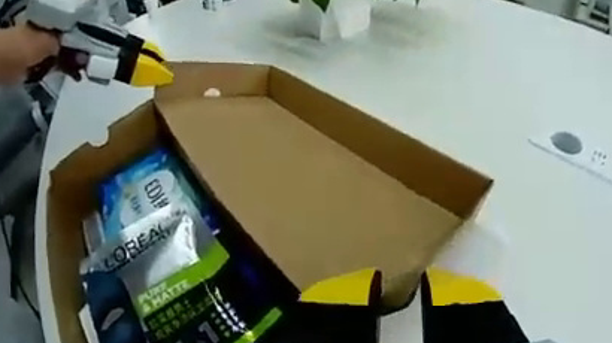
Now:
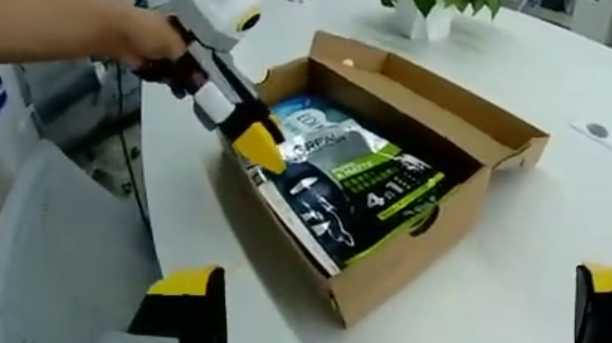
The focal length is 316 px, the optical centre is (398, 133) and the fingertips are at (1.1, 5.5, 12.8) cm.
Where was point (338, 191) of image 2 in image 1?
[140, 336]
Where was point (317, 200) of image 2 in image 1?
out of view
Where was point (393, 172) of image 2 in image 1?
[211, 303]
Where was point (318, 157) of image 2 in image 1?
[132, 270]
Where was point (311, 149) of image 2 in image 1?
[130, 254]
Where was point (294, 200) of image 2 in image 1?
[104, 340]
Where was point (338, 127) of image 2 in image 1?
[169, 210]
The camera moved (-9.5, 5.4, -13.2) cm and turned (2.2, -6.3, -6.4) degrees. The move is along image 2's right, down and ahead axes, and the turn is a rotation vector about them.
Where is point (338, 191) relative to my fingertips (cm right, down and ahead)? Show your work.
Same point in image 1: (140, 336)
Lens distortion: too large to triangulate
Depth by eye ≈ 24.6 cm
Right of the camera ≈ -4.9 cm
Down from the camera ≈ 4.7 cm
From the fingertips = (right, down, depth) − fingertips = (-4.9, 4.7, 24.6) − (1.1, 5.5, 12.8) = (-6.0, -0.8, 11.8) cm
Would closing now pinch that exact spot? no
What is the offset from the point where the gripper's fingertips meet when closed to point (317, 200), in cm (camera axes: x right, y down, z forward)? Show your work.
Same point in image 1: out of view, so can't triangulate
Depth by eye ≈ 23.7 cm
Right of the camera ≈ -6.4 cm
Down from the camera ≈ 5.2 cm
From the fingertips = (right, down, depth) − fingertips = (-6.4, 5.2, 23.7) − (1.1, 5.5, 12.8) = (-7.5, -0.3, 10.9) cm
Would closing now pinch that exact spot? no
